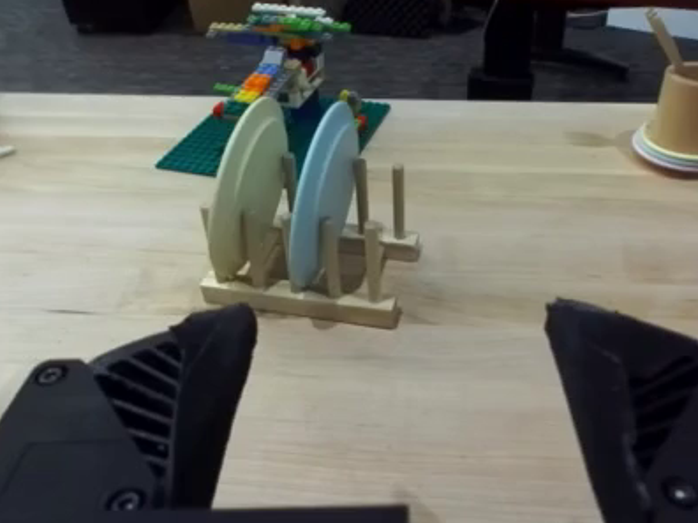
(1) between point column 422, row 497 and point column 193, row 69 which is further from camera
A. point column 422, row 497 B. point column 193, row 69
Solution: B. point column 193, row 69
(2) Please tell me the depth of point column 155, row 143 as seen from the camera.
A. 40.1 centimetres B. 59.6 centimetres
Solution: B. 59.6 centimetres
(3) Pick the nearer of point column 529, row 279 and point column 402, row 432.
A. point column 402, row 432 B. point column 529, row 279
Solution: A. point column 402, row 432
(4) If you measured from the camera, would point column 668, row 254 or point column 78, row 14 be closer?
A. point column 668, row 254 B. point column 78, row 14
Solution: A. point column 668, row 254
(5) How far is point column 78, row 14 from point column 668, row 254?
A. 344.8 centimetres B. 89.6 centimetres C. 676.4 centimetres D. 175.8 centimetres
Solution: A. 344.8 centimetres
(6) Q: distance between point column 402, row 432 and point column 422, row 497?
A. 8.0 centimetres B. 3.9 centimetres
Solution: B. 3.9 centimetres
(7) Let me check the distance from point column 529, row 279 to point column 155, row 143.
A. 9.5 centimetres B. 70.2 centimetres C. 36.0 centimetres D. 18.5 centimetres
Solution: C. 36.0 centimetres
